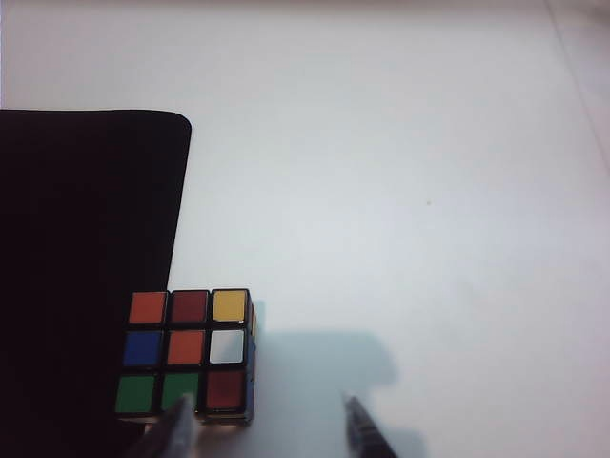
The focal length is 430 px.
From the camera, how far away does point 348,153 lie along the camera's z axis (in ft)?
1.099

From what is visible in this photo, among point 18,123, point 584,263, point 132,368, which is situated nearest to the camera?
point 132,368

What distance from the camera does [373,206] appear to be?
1.028 feet

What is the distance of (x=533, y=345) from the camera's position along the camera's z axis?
0.271 metres

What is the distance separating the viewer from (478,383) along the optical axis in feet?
0.848

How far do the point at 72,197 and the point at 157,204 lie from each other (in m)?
0.058

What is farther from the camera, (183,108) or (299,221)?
(183,108)

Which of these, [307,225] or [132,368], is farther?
[307,225]

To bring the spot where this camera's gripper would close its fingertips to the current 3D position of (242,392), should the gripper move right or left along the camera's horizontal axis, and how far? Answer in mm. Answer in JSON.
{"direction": "left", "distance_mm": 22}

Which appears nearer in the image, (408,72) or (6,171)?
(6,171)

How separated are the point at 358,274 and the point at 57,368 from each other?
0.187 meters

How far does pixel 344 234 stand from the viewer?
0.301 m

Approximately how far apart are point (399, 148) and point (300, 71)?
0.112 meters

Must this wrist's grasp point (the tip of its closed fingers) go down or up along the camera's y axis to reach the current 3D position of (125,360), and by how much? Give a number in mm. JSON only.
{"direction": "down", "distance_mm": 23}

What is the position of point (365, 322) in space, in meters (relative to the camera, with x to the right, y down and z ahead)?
(0.035, 0.060, 0.272)

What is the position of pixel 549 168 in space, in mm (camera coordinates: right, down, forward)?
(185, -46, 338)

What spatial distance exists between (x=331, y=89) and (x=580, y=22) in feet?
0.889

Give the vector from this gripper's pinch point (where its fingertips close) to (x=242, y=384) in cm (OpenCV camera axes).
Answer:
(-2.2, 3.4, 10.1)

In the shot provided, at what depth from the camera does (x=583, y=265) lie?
299 millimetres

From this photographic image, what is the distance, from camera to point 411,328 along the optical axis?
0.272 m

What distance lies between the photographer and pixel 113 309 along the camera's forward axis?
0.266m

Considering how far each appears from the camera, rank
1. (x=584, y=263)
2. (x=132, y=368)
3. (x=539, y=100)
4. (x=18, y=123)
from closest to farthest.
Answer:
(x=132, y=368) < (x=584, y=263) < (x=18, y=123) < (x=539, y=100)

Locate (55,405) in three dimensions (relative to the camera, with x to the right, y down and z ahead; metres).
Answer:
(-0.140, 0.098, 0.239)

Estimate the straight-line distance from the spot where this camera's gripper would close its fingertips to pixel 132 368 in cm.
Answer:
12.7

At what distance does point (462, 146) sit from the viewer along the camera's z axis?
1.129ft

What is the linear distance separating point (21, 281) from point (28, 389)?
6.7 centimetres

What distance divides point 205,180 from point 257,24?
176 mm
